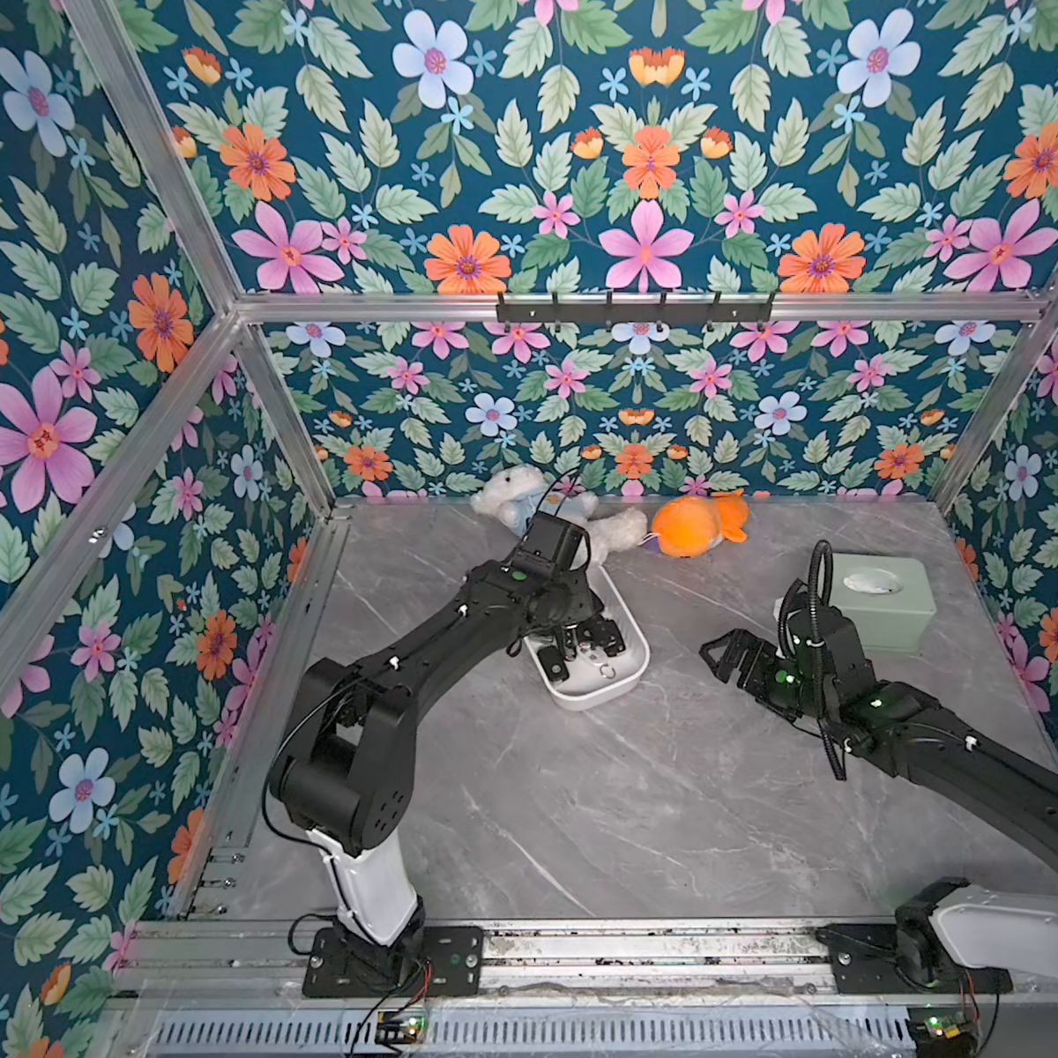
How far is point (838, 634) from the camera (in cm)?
64.3
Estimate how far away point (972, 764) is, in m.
0.532
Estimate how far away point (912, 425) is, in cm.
113.7
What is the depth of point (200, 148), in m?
0.799
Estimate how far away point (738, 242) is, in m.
0.890
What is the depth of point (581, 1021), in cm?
71.7
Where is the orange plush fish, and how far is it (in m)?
(687, 526), 1.091 m
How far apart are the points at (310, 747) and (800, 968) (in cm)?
62.4
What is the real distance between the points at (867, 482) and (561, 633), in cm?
67.0
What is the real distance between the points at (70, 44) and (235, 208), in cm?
20.3
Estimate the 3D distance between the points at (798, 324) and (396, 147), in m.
0.607
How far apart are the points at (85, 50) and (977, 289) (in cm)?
114.6
